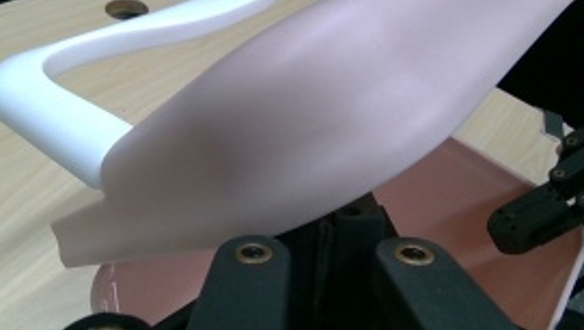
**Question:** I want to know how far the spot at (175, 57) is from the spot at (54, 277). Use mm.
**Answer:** Between the spot at (175, 57) and the spot at (54, 277), the distance is 270 mm.

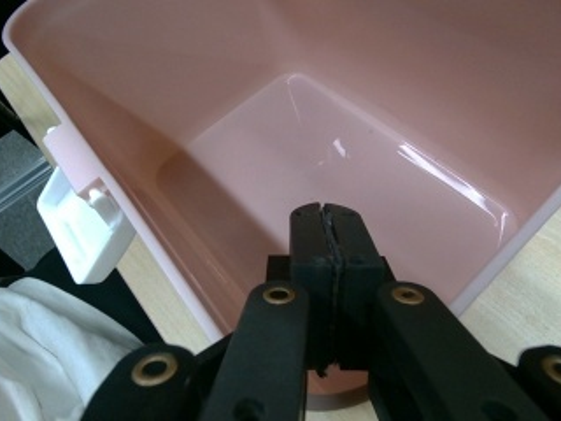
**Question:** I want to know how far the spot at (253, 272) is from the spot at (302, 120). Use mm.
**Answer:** Between the spot at (253, 272) and the spot at (302, 120), the distance is 119 mm.

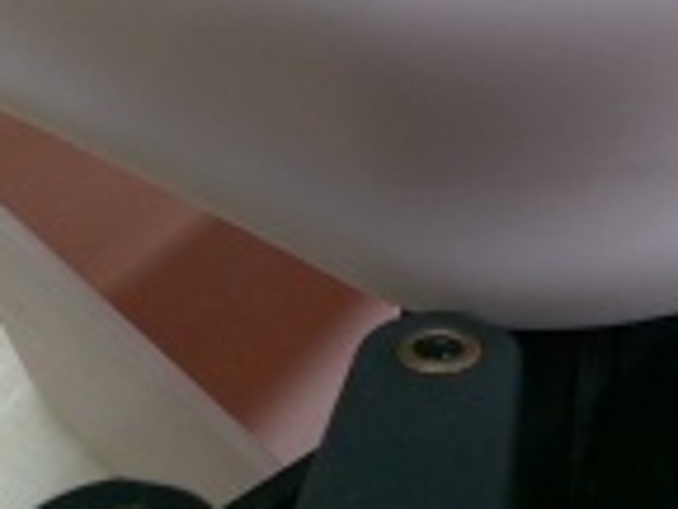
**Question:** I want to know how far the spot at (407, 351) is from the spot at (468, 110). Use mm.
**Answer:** Between the spot at (407, 351) and the spot at (468, 110), the distance is 18 mm.

